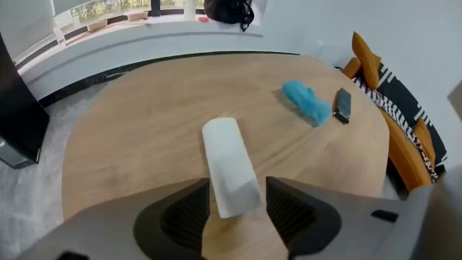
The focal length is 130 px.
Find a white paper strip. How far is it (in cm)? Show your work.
Position in the image: (224, 152)
Opposite edges: (209, 172), (250, 160)
Apparent span = sqrt((250 - 209)^2 + (172 - 160)^2) = 43 px
Physical span: about 4.5 cm
Distance from the camera = focal length * physical span / apparent span = 130 * 4.5 / 43 = 13.6 cm
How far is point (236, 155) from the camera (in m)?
0.130
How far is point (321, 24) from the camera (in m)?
1.327
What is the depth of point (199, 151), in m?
0.151
